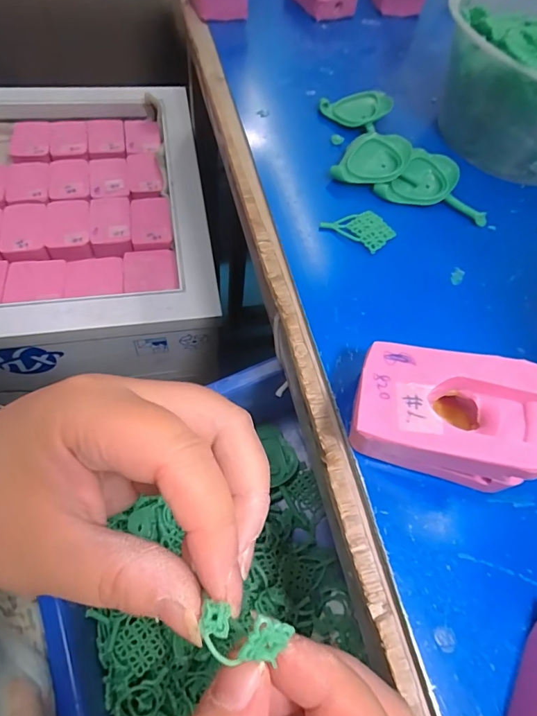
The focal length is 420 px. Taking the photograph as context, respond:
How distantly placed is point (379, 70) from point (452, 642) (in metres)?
0.410

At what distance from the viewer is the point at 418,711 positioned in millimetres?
157

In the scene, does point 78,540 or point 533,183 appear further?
point 533,183

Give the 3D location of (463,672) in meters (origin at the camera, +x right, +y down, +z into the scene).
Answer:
(0.070, 0.114, 0.160)

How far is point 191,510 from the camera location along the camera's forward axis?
110 mm

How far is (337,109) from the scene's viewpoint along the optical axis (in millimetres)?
316

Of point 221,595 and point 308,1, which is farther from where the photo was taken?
point 308,1

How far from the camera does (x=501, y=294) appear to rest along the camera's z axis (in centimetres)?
25.2

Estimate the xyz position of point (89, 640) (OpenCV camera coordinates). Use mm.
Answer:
(-106, 167, 254)

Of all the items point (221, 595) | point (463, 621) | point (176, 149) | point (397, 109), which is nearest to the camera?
point (221, 595)

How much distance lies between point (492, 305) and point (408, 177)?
101 millimetres

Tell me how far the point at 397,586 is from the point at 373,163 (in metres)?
0.246

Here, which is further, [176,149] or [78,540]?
[176,149]

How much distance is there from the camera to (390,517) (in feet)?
0.602

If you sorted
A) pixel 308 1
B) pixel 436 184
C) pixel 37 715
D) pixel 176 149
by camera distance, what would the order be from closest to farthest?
1. pixel 37 715
2. pixel 436 184
3. pixel 308 1
4. pixel 176 149

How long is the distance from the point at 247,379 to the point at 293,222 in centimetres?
10.7

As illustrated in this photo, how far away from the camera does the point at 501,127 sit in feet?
0.900

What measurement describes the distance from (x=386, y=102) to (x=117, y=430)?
0.306 metres

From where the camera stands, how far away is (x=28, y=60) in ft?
2.353

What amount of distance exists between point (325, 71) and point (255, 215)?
18.8cm

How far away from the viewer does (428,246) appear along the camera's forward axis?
262 mm

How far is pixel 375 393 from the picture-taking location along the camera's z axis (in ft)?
0.587

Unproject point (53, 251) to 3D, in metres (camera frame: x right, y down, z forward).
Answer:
(-0.234, -0.115, 0.446)
